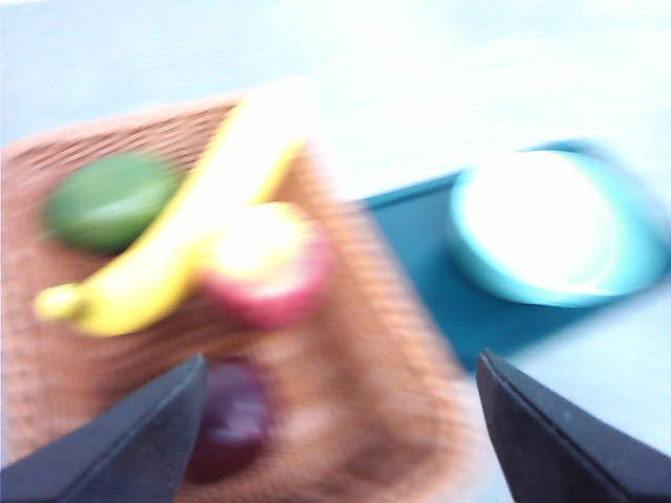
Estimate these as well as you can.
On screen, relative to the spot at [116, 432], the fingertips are higher.
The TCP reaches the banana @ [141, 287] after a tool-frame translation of 111 mm left, 38 mm down and 131 mm forward.
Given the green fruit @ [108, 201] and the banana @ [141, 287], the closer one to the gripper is the banana.
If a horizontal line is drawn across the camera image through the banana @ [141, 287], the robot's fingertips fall below it.
